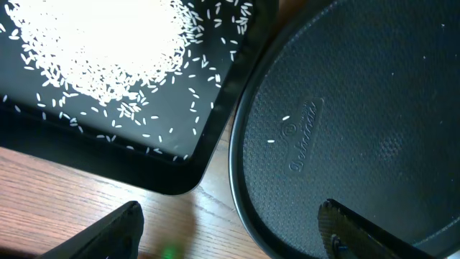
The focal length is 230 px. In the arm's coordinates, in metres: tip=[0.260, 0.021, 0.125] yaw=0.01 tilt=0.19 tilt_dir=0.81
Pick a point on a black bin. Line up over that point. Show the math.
Black bin: at (208, 144)
Going straight down, the gripper lands at: (212, 123)
Offset right in the picture: about -0.004 m
Offset up in the picture: about -0.017 m
Picture right, in the arm's axes = (cos(yaw), sin(yaw)) = (cos(0.01), sin(0.01)) = (1.000, 0.010)
Picture up, in the arm's axes = (-sin(yaw), cos(yaw)) = (-0.010, 1.000)
Move = offset right * picture right + offset up * picture up = -0.004 * (1.000, 0.010) + (-0.017) * (-0.010, 1.000) = (-0.004, -0.017) m
Target = tip + move = (0.260, 0.021) + (-0.004, -0.017) = (0.256, 0.004) m
Distance to move = sqrt((-0.004)^2 + (-0.017)^2) = 0.017 m
Lined up already (within 0.02 m)? 0.017 < 0.02, so yes
